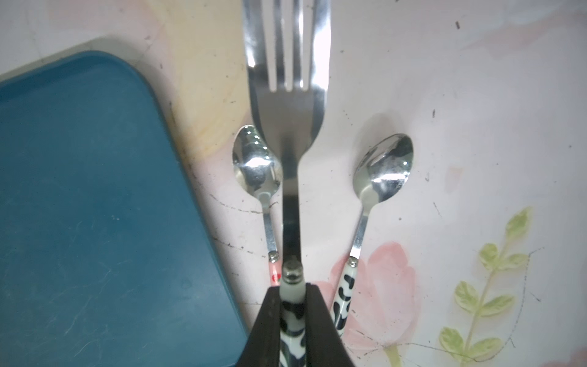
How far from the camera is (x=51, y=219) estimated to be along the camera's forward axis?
16.4 centimetres

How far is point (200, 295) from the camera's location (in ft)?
0.579

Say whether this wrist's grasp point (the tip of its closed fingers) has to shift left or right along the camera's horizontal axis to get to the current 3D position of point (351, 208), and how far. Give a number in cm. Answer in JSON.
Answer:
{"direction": "right", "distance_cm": 4.7}

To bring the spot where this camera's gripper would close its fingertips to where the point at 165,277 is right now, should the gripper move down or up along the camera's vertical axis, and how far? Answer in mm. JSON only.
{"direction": "down", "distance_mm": 26}

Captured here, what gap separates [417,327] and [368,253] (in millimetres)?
84

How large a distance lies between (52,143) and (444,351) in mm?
362

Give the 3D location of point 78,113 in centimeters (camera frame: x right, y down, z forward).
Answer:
(-15.3, -4.5, 14.8)

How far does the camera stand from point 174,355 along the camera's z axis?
0.190 metres

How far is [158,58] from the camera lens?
14.2 centimetres

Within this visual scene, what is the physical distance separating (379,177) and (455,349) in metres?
0.177

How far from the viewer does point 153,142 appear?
0.495ft

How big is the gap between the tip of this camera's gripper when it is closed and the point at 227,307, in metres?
0.112

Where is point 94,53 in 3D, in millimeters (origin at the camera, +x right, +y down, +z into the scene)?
(-127, -77, 133)

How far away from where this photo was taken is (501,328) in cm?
18.1

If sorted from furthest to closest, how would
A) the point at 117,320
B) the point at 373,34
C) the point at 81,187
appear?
the point at 117,320 > the point at 81,187 > the point at 373,34

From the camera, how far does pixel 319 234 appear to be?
0.543ft

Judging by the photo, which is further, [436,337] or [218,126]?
[436,337]

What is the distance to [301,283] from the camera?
8.5cm

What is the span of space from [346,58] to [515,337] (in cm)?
26.7

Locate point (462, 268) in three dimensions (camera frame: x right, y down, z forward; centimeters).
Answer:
(14.2, 6.8, 17.0)

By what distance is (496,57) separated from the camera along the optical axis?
14.0 cm

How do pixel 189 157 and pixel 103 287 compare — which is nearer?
pixel 189 157

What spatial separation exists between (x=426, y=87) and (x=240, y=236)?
172 millimetres

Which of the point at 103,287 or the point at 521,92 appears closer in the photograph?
the point at 521,92

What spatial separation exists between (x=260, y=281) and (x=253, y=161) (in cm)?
10.0

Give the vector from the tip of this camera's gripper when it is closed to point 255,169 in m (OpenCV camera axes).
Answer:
(-0.025, -0.058, 0.046)

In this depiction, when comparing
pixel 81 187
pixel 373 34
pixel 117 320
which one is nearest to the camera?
pixel 373 34
